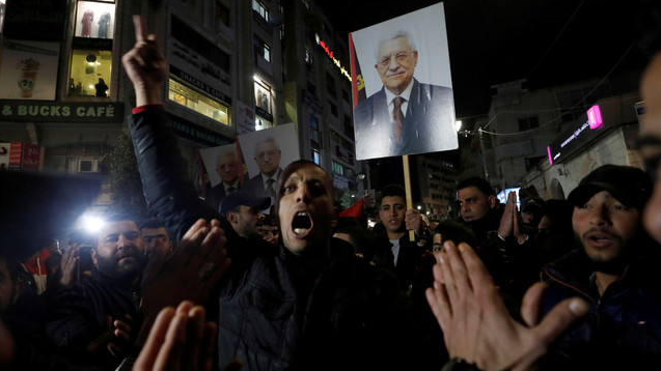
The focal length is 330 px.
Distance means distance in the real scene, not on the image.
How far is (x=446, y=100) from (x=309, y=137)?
25718 mm

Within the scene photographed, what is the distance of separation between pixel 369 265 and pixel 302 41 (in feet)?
107

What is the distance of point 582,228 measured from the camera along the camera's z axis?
97.0 inches

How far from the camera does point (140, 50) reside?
6.93ft

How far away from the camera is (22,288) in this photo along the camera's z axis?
2.98m

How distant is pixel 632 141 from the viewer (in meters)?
13.9

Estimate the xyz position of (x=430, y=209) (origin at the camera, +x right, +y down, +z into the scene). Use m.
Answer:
(17.88, 4.58, 62.14)

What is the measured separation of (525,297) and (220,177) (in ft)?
26.6

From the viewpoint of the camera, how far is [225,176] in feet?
27.2

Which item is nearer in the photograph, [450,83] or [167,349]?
[167,349]

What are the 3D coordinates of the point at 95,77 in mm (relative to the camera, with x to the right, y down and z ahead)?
(-11465, -5283, 15365)

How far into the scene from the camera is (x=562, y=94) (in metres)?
32.2

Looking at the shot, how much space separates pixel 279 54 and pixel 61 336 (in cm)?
2930

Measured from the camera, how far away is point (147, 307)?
1.52 m

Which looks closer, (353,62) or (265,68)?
(353,62)

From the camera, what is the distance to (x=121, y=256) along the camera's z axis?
10.5 feet

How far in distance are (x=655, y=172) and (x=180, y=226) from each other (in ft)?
6.83

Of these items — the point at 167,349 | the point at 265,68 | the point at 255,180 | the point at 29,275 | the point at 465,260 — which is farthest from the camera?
the point at 265,68

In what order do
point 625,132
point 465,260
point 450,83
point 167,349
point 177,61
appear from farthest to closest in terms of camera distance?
point 177,61 → point 625,132 → point 450,83 → point 465,260 → point 167,349

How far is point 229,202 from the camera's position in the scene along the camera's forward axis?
473 cm

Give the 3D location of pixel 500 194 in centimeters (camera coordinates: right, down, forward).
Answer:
(1394, 80, 2881)

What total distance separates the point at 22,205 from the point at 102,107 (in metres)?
16.0

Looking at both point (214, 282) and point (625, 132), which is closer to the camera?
point (214, 282)
